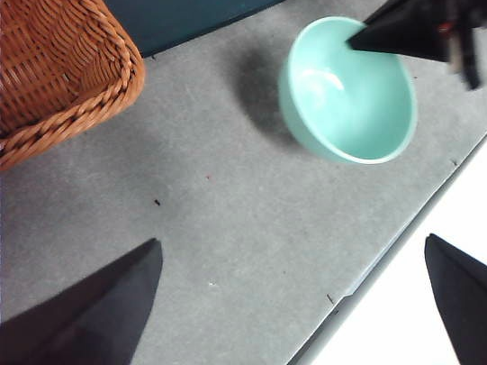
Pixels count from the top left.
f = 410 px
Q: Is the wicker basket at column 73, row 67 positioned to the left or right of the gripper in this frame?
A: Left
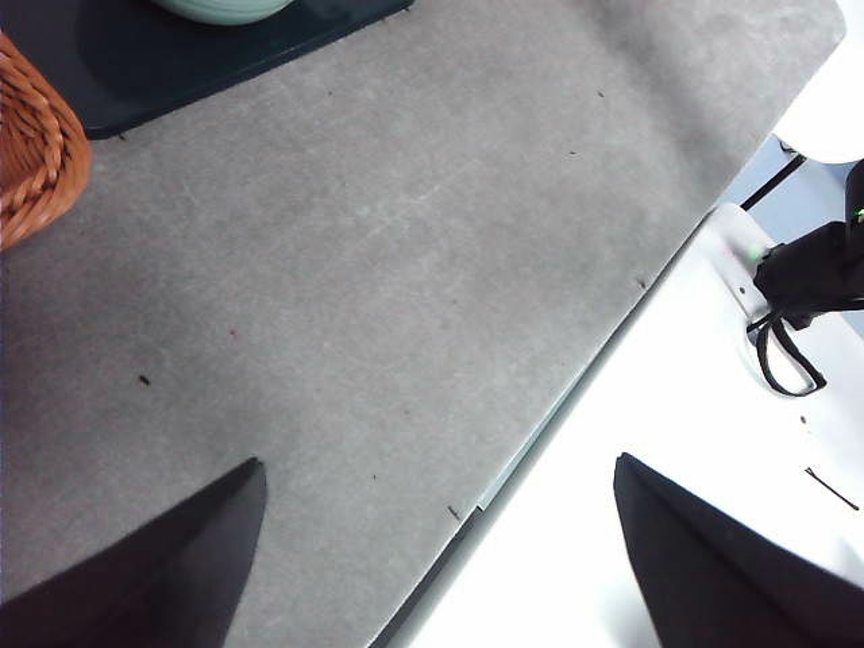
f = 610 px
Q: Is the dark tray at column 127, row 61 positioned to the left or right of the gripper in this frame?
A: Left
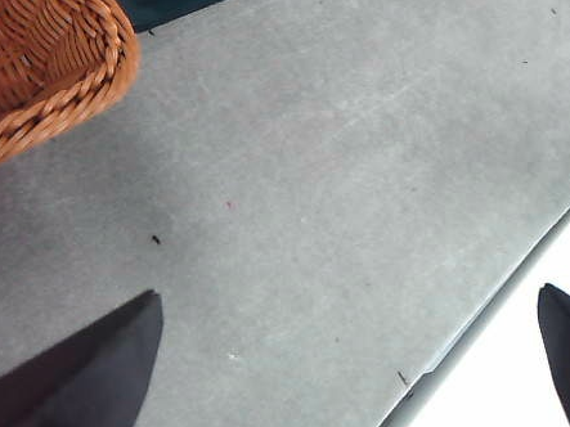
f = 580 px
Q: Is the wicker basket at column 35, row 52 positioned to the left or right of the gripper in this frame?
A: Left
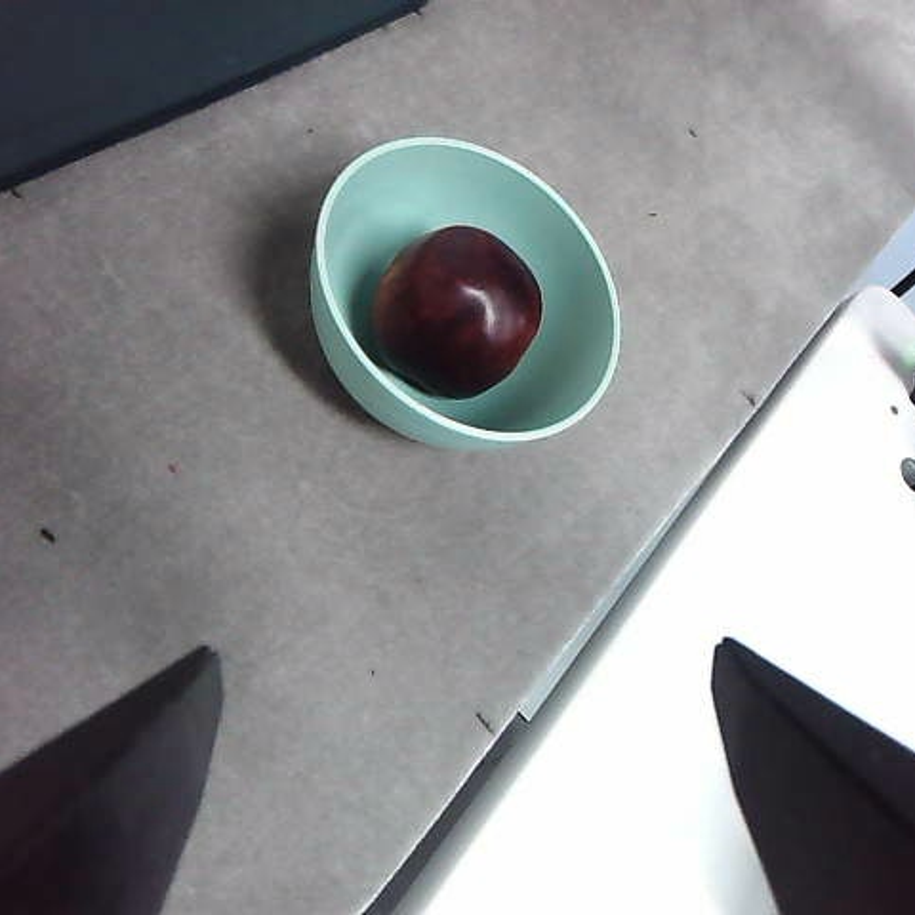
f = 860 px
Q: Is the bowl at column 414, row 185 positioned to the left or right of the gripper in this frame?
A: Left
